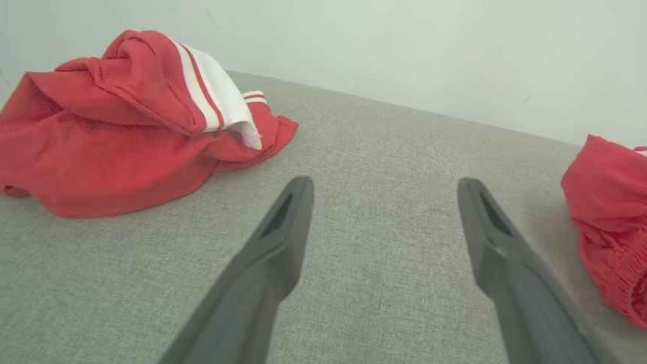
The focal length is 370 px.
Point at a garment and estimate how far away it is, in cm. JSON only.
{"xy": [121, 126], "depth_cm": 22.1}
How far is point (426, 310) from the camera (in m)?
0.215
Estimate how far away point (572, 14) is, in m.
0.585
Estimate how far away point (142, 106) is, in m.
0.210
